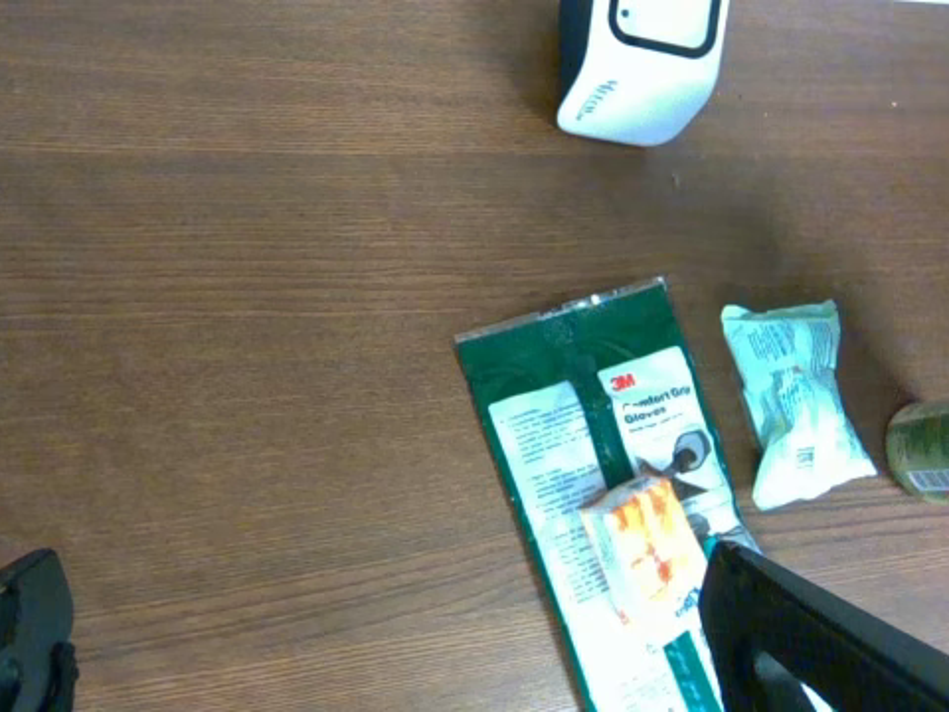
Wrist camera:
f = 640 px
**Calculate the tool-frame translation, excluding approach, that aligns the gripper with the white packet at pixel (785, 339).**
To line the gripper up with the white packet at pixel (785, 339) in its own frame, it should move 0.238m right and 0.086m down.

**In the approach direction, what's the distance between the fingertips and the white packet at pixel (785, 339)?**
For the fingertips to be even with the white packet at pixel (785, 339), the arm must advance 0.279m.

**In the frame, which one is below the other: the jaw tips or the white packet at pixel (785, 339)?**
The jaw tips appear below the white packet at pixel (785, 339) in the frame.

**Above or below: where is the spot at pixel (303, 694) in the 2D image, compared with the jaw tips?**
The spot at pixel (303, 694) appears below the jaw tips in the 2D image.

